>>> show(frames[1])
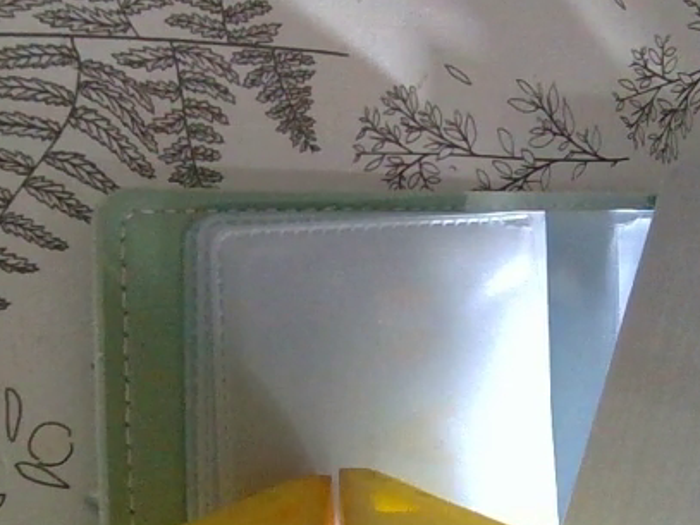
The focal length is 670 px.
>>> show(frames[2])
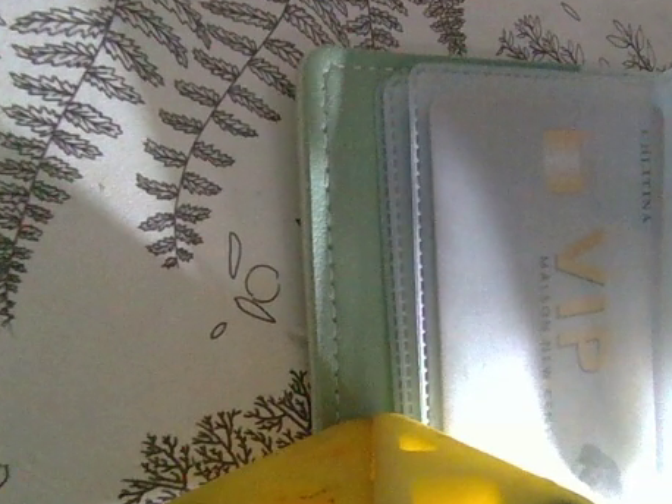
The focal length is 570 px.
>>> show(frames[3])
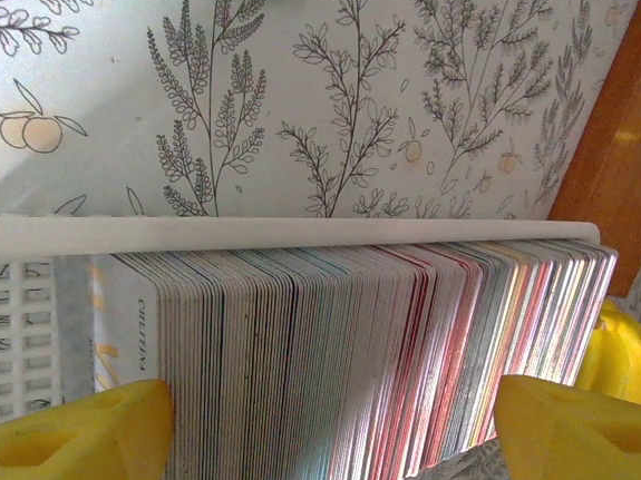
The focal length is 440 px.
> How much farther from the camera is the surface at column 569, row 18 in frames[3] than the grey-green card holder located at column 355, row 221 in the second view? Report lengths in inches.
4.6
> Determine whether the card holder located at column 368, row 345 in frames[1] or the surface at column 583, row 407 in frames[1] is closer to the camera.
card holder located at column 368, row 345 in frames[1]
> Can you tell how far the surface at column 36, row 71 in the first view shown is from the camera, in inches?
3.4
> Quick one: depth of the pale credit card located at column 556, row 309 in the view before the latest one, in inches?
4.0
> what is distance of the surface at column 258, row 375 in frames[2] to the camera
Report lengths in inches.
3.6
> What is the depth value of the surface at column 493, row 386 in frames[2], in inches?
3.9
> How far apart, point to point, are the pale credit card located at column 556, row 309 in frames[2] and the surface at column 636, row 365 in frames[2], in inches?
0.9
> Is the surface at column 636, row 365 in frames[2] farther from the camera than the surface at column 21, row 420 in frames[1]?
yep
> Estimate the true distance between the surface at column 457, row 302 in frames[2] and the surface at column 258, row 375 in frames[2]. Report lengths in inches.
1.4
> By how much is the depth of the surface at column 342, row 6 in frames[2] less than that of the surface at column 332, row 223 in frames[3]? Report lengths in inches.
1.0
